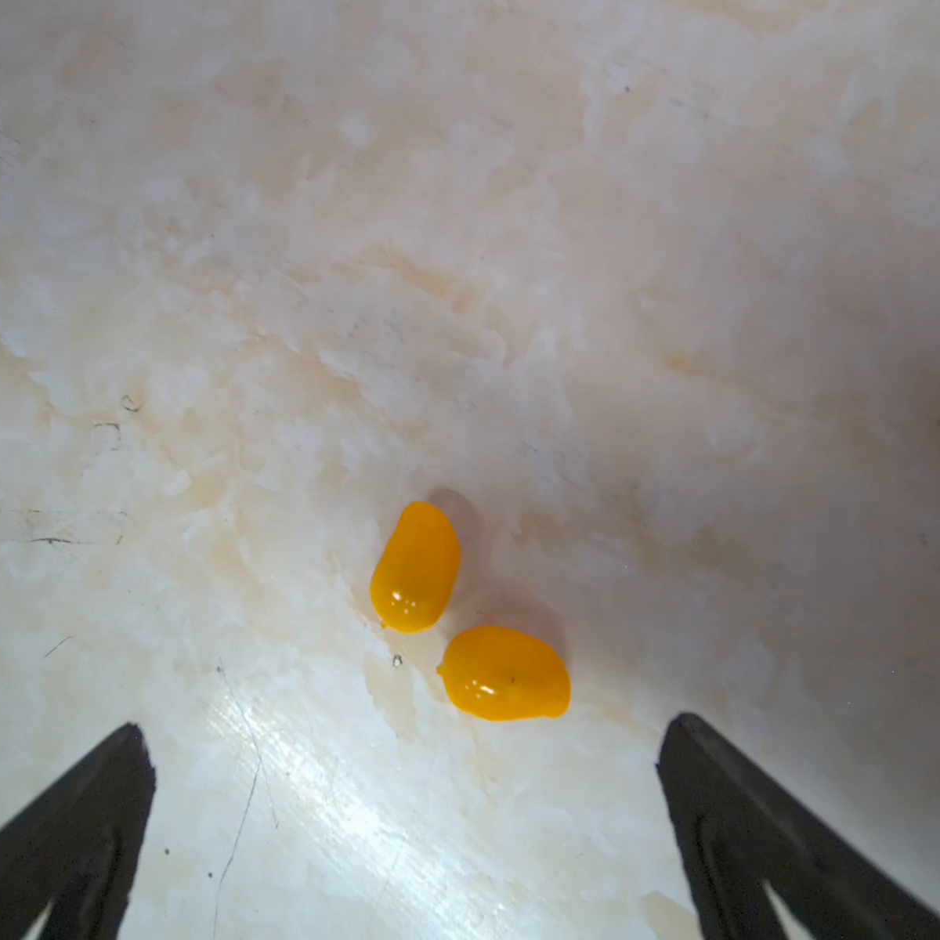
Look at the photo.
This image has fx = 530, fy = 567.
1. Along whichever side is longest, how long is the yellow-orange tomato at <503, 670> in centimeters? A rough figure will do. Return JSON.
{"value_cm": 4}
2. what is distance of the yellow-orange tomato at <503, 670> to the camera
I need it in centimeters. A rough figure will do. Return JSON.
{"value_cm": 16}
